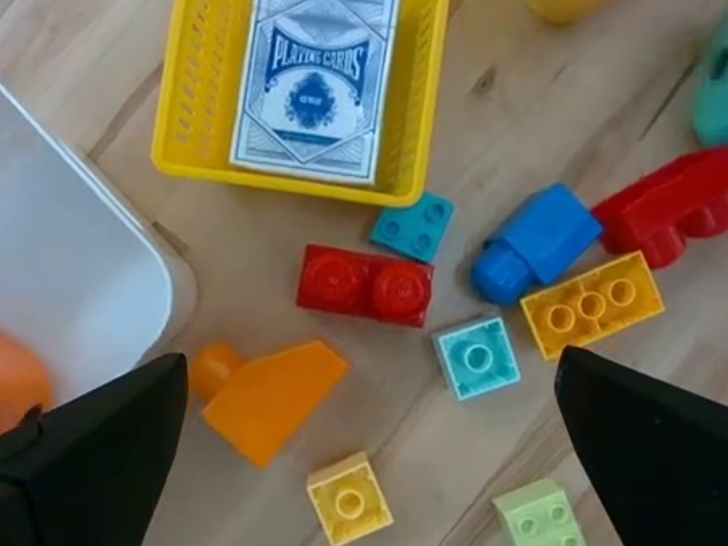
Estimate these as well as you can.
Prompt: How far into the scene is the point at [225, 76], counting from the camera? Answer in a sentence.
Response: The picture puts the point at [225, 76] at a depth of 24.8 cm.

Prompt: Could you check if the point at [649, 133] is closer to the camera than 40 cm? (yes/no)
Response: Yes.

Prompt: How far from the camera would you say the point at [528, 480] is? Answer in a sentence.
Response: In this image, the depth of the point at [528, 480] is roughly 27.7 cm.

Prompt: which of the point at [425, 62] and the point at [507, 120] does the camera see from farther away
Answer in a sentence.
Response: Of the point at [425, 62] and the point at [507, 120], the camera is farther from the point at [507, 120].

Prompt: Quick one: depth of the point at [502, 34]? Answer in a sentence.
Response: The camera is separated from the point at [502, 34] by 28.4 cm.

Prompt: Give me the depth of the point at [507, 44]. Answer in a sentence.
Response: The estimated depth of the point at [507, 44] from the camera is 28.4 cm.

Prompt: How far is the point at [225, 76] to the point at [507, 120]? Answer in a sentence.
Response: The distance from the point at [225, 76] to the point at [507, 120] is 14.7 cm.

